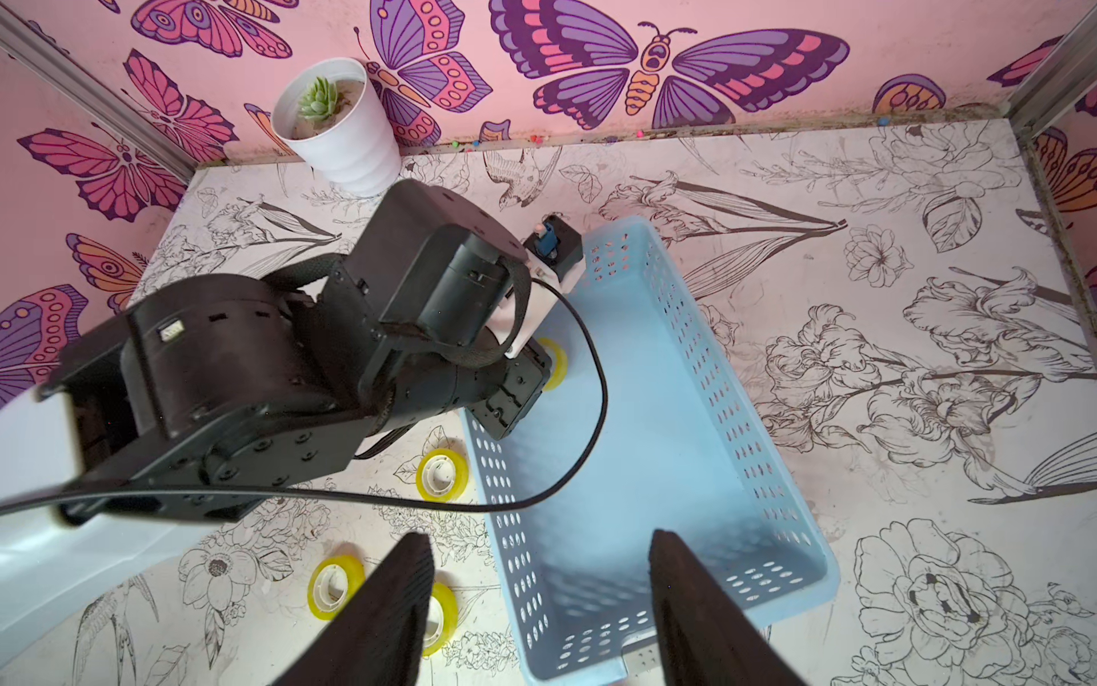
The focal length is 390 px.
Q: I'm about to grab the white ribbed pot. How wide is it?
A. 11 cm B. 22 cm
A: A
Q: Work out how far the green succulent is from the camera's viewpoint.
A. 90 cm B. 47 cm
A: B
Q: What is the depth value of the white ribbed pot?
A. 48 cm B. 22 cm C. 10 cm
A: A
